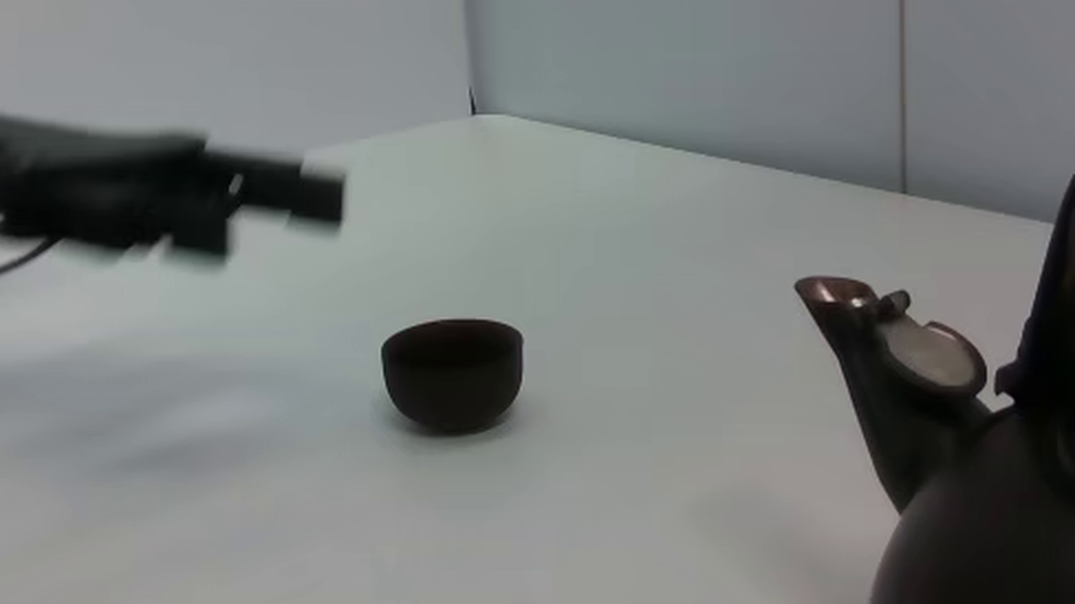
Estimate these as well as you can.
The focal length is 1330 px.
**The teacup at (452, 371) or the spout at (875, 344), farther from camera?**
the teacup

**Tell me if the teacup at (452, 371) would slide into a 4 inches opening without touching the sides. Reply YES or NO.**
YES

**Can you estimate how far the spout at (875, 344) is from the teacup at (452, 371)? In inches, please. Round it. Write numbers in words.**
seven inches

